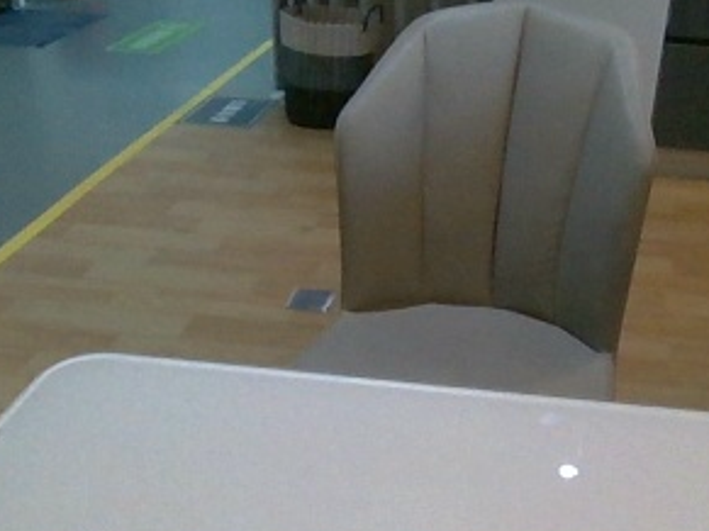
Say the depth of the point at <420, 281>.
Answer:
The camera is 149.7 cm from the point at <420, 281>.
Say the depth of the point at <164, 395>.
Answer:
The camera is 81.2 cm from the point at <164, 395>.
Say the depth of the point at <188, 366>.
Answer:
The camera is 85.5 cm from the point at <188, 366>.
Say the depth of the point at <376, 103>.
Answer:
The camera is 135.0 cm from the point at <376, 103>.
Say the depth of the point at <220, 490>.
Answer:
The camera is 68.9 cm from the point at <220, 490>.
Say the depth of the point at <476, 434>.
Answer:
The camera is 74.7 cm from the point at <476, 434>.
